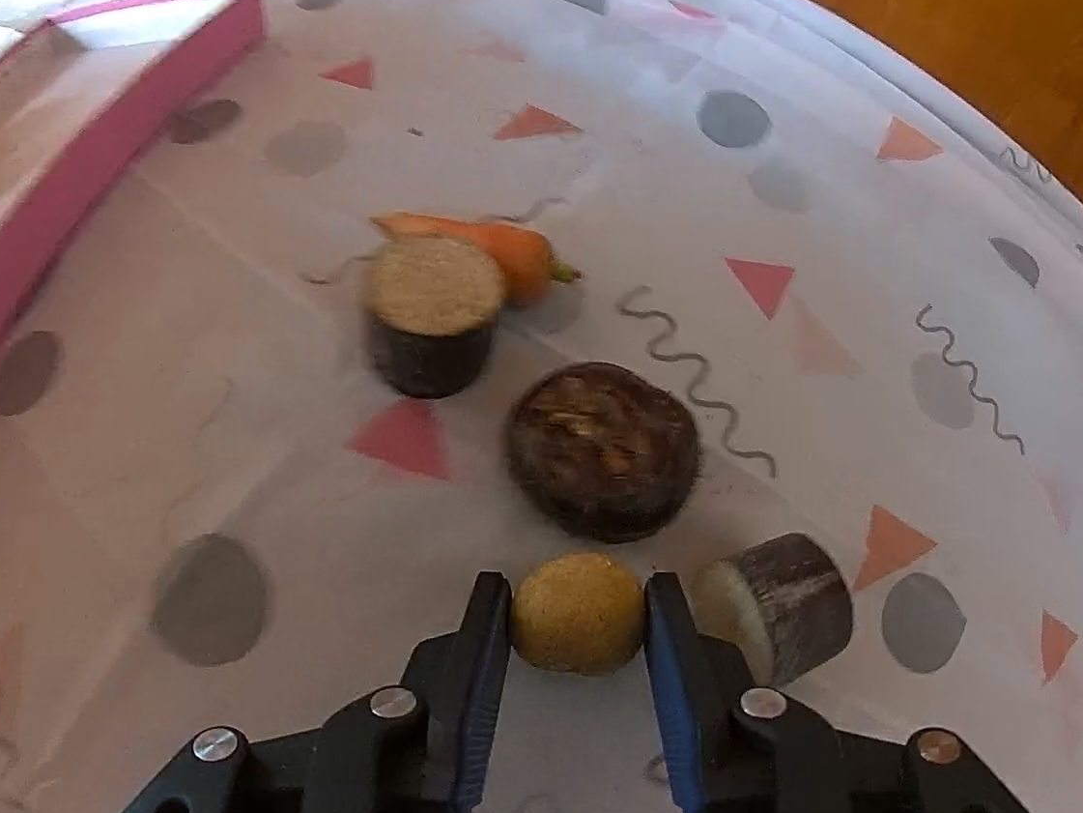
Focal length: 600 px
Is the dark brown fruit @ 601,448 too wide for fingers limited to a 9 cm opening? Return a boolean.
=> false
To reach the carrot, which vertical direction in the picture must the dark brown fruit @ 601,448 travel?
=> up
